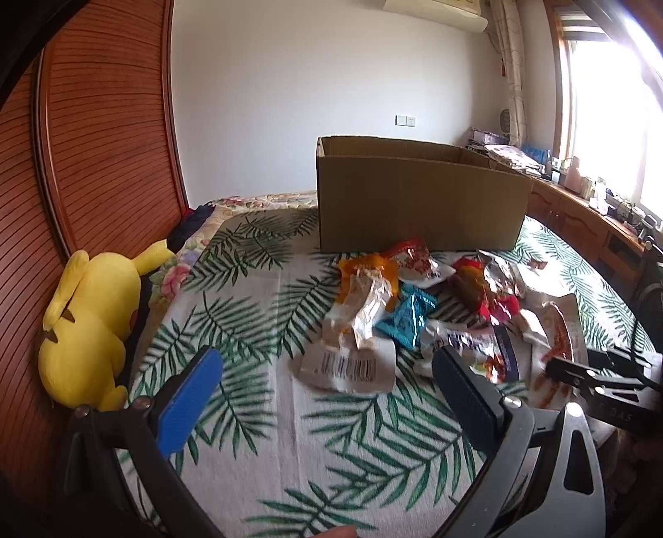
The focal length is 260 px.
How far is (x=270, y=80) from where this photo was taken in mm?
1473

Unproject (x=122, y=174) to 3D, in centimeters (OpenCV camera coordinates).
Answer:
(-68.5, -33.2, 58.3)

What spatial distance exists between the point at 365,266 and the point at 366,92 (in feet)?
6.365

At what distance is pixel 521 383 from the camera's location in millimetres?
153

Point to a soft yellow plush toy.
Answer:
[87,327]

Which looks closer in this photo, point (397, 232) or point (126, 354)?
point (397, 232)

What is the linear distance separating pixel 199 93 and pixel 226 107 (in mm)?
278

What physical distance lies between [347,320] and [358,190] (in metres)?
0.148

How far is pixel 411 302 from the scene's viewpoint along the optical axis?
0.218 meters

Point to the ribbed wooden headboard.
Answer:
[95, 137]

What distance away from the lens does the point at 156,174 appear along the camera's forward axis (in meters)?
0.805

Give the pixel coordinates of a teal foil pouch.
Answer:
(408, 321)

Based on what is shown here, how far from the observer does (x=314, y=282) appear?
0.895 feet

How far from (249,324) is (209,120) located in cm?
206.6

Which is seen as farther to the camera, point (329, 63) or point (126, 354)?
point (329, 63)

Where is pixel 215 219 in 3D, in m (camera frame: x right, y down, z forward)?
(-0.461, -0.220, 0.943)

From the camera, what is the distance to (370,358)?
17.5cm

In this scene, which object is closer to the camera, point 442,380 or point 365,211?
point 442,380

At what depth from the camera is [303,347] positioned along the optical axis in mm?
202

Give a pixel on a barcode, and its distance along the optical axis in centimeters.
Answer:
[348,368], 17.6 centimeters

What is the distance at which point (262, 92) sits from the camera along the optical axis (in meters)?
1.529

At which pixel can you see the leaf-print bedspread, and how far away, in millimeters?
(257, 435), 139 millimeters
